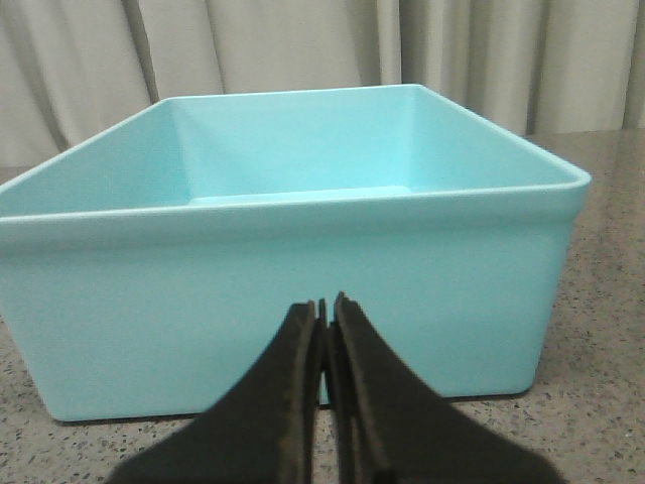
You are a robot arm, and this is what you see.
Distance between the open light-blue plastic box at (x=272, y=272) and point (x=354, y=109) please
No need to be exact.

31 cm.

Do you think point (x=511, y=209) or point (x=22, y=420) is closer to the camera?

Point (x=511, y=209).

What's the distance to the open light-blue plastic box at (x=272, y=272) from the camera position? No need to be exact.

19 cm.

